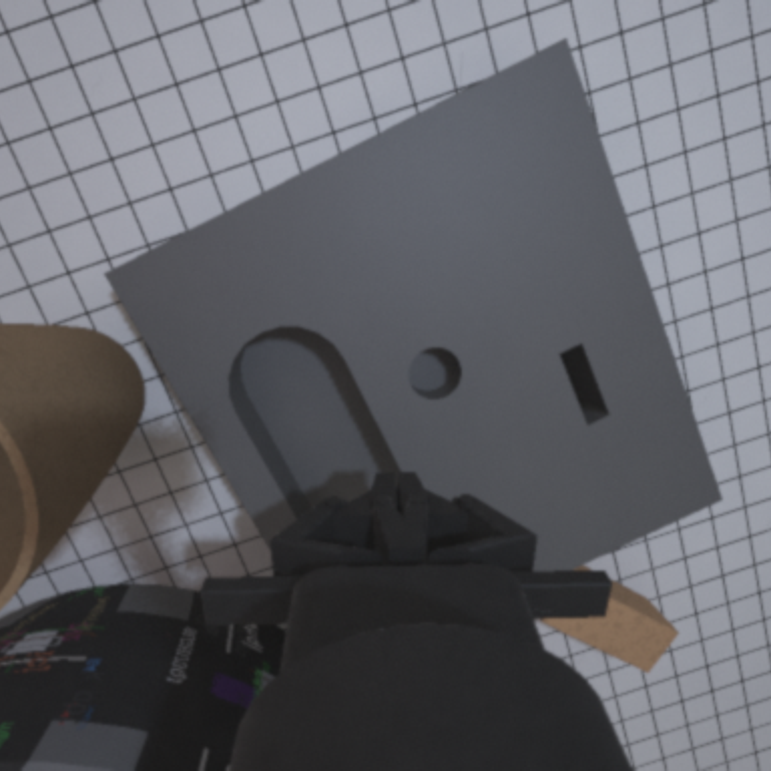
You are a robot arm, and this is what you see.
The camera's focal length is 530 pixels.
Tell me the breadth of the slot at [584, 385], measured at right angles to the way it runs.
0.4 inches
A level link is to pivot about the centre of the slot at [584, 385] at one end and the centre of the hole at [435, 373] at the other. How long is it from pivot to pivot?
2.4 inches
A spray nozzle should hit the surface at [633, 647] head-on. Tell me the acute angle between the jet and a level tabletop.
90°
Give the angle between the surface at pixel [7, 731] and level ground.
90°
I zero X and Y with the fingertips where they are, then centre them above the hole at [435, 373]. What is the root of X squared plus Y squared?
1.7 inches
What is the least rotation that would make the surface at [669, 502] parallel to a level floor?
0°
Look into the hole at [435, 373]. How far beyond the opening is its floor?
0.6 inches
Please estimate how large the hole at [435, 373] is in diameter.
0.8 inches
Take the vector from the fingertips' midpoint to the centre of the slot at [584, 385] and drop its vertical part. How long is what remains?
3.4 inches
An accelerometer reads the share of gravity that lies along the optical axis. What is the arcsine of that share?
76°
